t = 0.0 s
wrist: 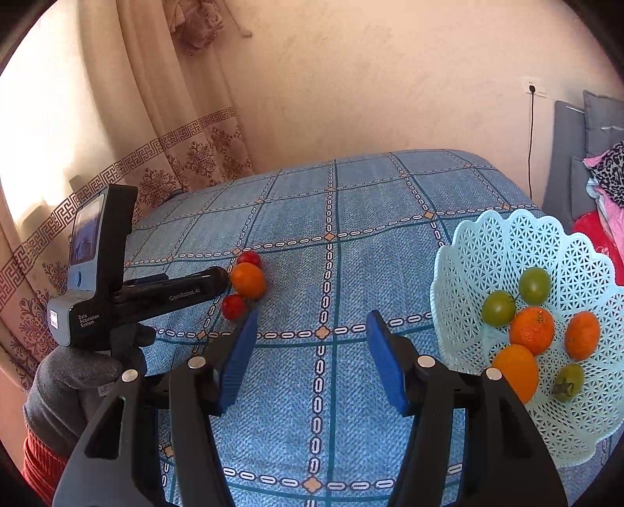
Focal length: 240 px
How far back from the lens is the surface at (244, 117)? 38.6 inches
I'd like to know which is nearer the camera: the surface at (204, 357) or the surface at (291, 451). The surface at (204, 357)
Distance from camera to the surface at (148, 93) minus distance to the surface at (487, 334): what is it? 13.2 inches
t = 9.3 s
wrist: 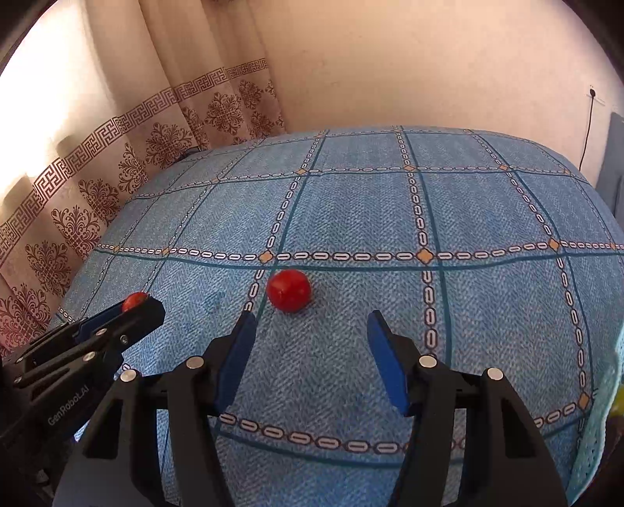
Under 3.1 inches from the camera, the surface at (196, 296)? No
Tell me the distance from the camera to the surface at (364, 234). 7.4 inches
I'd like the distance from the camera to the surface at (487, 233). 6.2 inches
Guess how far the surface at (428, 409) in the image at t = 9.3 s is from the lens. 2.1 inches
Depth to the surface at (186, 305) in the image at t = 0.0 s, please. 6.4 inches
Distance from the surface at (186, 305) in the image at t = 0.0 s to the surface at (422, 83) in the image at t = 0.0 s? 44.8 inches
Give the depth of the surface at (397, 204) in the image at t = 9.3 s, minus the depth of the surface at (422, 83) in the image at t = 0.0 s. -21.6 inches
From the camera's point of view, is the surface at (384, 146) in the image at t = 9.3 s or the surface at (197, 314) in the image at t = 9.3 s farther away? The surface at (384, 146) in the image at t = 9.3 s
